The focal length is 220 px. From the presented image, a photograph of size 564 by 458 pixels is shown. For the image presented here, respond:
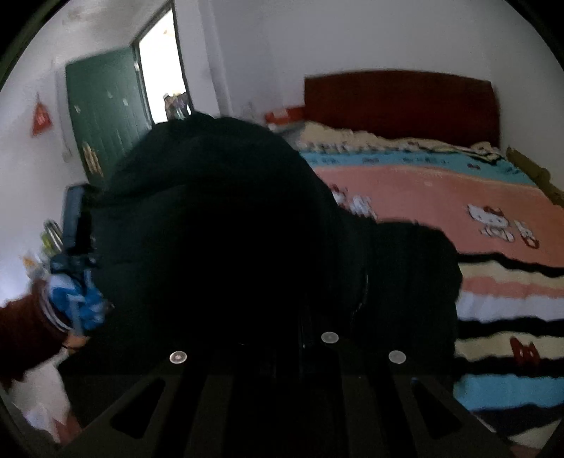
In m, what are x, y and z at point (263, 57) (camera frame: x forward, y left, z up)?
(1.303, 0.191, 1.502)

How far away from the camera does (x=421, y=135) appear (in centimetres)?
111.0

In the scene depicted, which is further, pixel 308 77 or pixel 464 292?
pixel 308 77

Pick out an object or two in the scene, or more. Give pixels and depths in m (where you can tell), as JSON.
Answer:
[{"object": "garment", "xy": [226, 247]}, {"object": "headboard", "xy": [402, 106], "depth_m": 1.083}, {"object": "door", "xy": [102, 106]}]

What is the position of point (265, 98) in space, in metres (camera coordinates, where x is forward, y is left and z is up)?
(1.440, 0.170, 1.123)

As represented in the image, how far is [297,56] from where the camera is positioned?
1.290 metres

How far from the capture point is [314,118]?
1.441 meters

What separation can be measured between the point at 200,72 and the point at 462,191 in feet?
5.081

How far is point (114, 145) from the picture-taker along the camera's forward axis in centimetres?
130.3

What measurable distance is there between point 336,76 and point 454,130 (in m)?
0.906

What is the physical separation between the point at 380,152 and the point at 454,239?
0.800 metres

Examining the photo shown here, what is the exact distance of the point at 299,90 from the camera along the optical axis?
1464 mm

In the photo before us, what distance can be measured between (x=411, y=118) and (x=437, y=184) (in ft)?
2.675

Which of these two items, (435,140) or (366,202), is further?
(435,140)

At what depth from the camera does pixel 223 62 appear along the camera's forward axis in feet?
3.344

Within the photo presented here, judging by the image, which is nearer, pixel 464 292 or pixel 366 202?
pixel 464 292

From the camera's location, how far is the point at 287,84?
1475 millimetres

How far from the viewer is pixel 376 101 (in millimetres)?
1153
